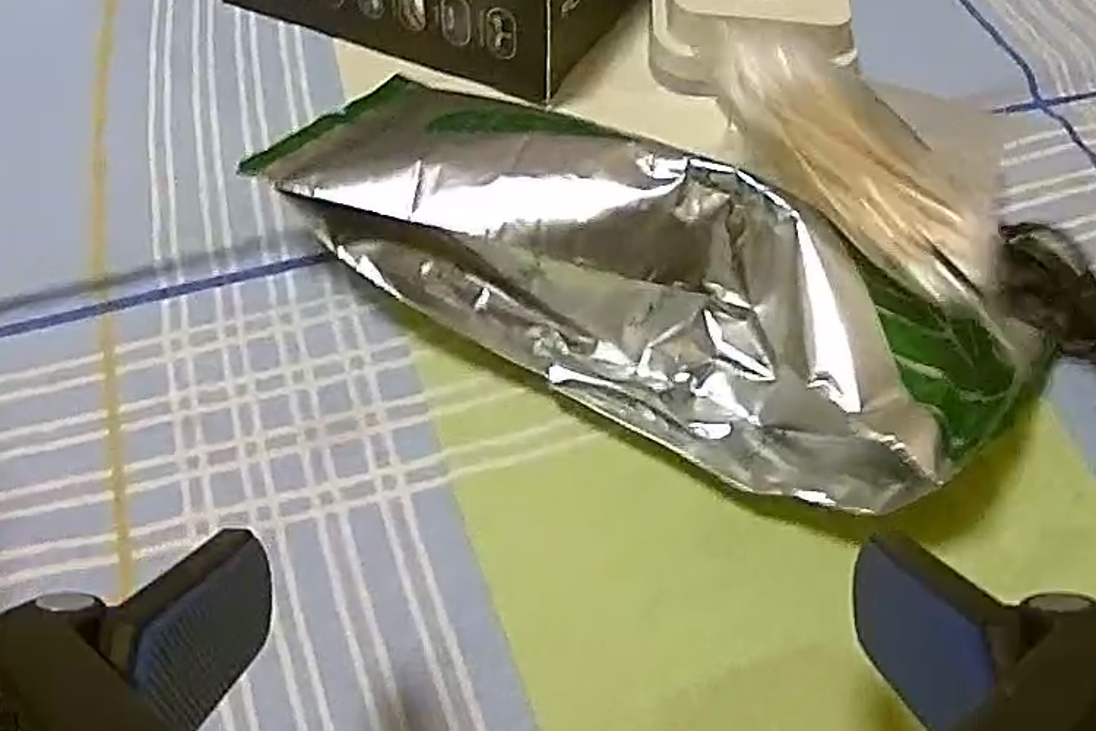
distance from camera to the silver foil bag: 9.4 in
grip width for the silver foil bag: 2.4 in
